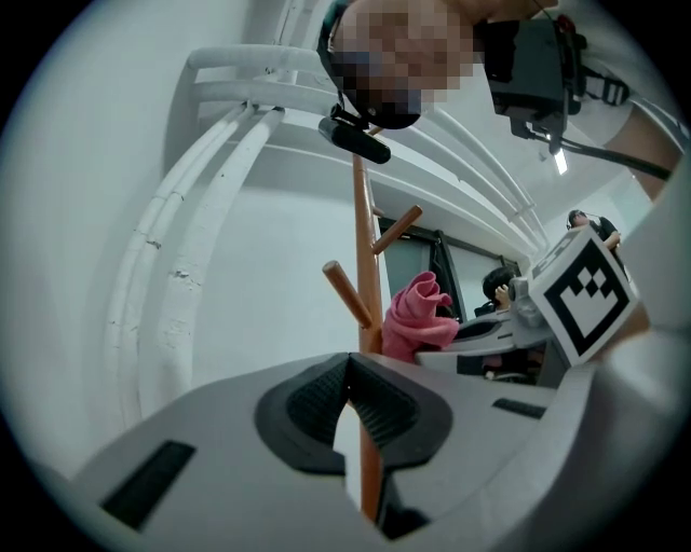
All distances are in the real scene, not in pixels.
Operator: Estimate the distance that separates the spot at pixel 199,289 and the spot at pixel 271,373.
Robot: 28.5 centimetres
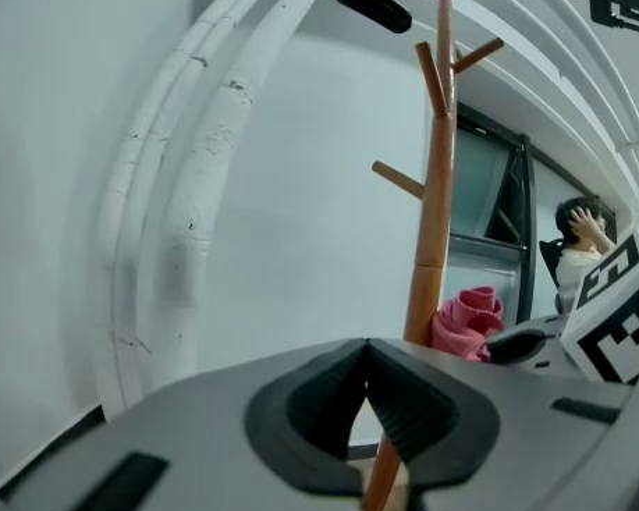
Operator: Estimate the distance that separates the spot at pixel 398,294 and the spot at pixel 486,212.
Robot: 87.9 centimetres
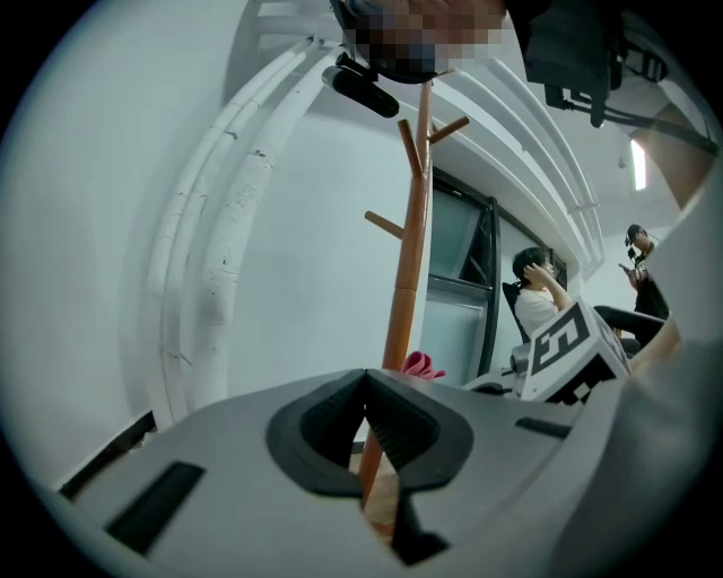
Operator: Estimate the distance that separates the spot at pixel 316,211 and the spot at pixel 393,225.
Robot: 35.9 centimetres
